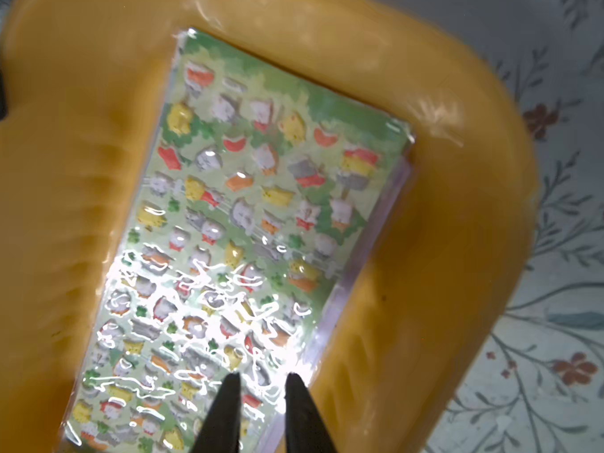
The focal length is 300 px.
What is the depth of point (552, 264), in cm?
13.3
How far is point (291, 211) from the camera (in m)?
0.126
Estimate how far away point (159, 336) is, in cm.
14.9
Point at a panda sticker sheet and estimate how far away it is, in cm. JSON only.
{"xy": [277, 169], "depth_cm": 12.3}
